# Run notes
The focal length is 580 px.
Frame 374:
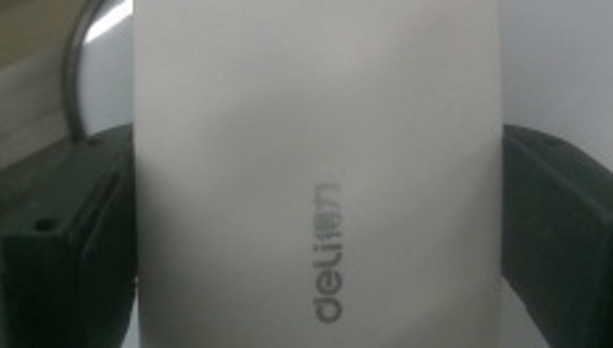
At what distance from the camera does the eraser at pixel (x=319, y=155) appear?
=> 9.1 centimetres
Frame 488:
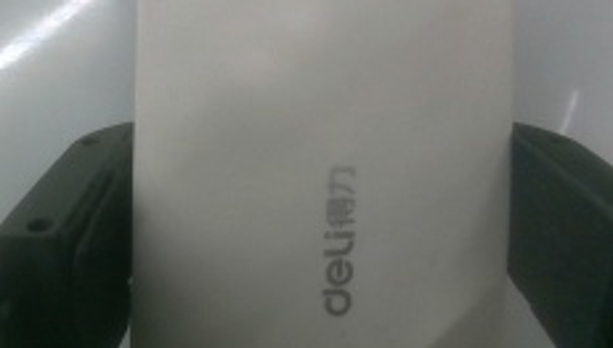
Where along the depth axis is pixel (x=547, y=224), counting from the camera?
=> 8.8 centimetres
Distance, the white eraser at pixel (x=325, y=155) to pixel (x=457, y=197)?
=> 2.4 centimetres
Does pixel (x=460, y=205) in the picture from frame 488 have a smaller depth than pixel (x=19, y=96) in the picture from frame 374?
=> Yes
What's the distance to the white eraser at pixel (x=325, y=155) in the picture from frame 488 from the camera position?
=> 9.1 centimetres
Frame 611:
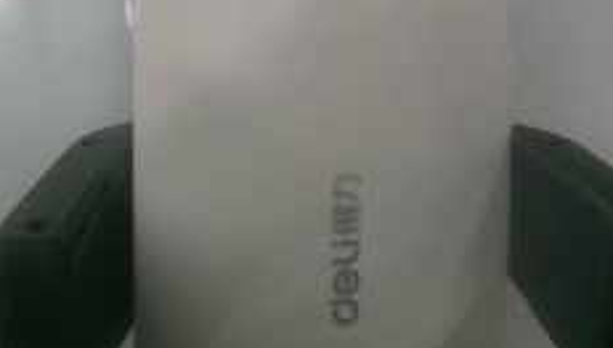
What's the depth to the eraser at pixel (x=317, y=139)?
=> 9.0 centimetres
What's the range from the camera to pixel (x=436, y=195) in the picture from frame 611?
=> 9.5 centimetres
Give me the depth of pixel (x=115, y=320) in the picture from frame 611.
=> 8.2 centimetres
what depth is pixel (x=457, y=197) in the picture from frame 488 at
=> 9.7 centimetres
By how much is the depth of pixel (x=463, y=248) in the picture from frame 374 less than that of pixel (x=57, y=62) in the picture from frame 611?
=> 4.1 centimetres
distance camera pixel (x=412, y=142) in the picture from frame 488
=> 9.4 centimetres
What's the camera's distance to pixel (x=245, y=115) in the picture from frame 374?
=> 8.9 centimetres
